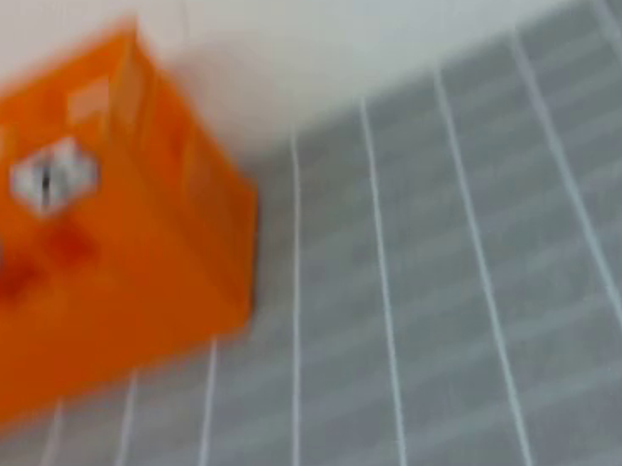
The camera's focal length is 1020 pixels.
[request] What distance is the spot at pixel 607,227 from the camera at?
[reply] 46.5 cm
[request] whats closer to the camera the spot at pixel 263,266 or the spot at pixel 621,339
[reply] the spot at pixel 621,339
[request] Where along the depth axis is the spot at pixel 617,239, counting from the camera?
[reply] 45.6 cm
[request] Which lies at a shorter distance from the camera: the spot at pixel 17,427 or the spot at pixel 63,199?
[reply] the spot at pixel 63,199
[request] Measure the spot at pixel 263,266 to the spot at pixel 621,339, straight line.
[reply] 22.6 cm
